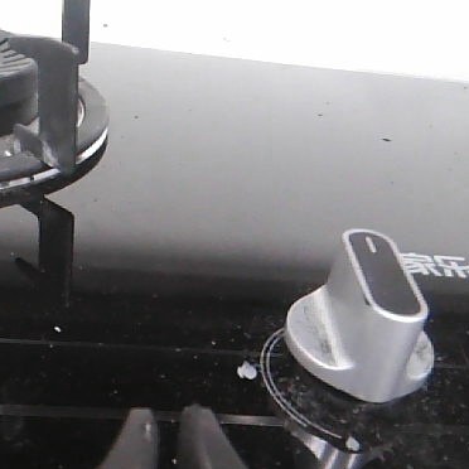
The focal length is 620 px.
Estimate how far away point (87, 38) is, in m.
0.38
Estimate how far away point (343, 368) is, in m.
0.17
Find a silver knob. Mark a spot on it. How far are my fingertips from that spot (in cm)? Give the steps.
Where the fingertips would meet: pixel (169, 453), depth ~ 11.6 cm
Silver knob: pixel (354, 333), depth ~ 16.9 cm
Ahead = object depth - fingertip depth = 16.9 - 11.6 = 5.3 cm
Right of the fingertips ~ 5.0 cm
Down from the fingertips ~ -1.8 cm
Total distance = sqrt(ahead**2 + right**2 + down**2) = sqrt(5.3**2 + 5.0**2 + (-1.8)**2) = 7.5 cm
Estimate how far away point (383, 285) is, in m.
0.17
